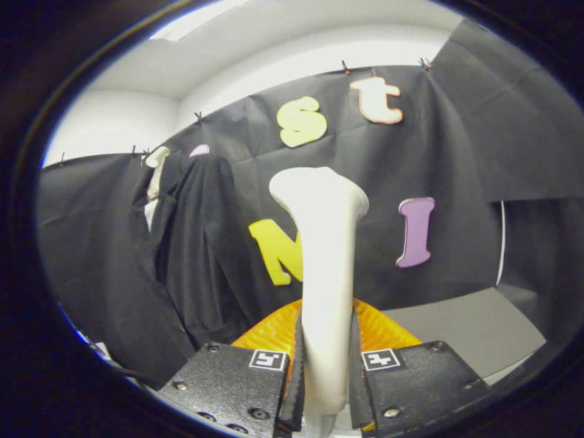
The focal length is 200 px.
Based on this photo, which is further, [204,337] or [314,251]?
[204,337]

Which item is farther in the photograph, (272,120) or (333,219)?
(272,120)

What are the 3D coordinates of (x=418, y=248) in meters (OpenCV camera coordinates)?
(0.453, 0.122, 0.612)

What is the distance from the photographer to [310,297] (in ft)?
0.367

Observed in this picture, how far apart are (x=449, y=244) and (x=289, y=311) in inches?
28.87

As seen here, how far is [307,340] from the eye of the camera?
95 millimetres

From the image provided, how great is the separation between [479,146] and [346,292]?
74.5cm

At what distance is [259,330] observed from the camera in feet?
0.309

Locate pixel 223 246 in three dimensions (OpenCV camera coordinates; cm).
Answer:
(-11.3, 4.9, 31.0)

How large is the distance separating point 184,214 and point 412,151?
715mm

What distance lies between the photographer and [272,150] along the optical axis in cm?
75.4

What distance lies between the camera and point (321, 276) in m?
0.115

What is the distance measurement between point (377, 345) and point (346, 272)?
56 mm

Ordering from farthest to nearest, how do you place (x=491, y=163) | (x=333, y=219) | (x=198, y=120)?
(x=198, y=120) > (x=491, y=163) > (x=333, y=219)

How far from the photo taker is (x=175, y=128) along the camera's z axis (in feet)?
3.657

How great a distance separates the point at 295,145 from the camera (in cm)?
71.6

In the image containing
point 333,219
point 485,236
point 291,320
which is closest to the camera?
point 291,320

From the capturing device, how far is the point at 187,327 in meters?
0.336

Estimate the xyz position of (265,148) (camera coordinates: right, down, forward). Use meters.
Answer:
(-0.117, -0.326, 0.764)

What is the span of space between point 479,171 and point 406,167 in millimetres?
290

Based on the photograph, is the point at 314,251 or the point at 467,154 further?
the point at 467,154

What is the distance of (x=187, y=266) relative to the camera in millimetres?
328

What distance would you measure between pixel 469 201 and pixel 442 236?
0.187 m
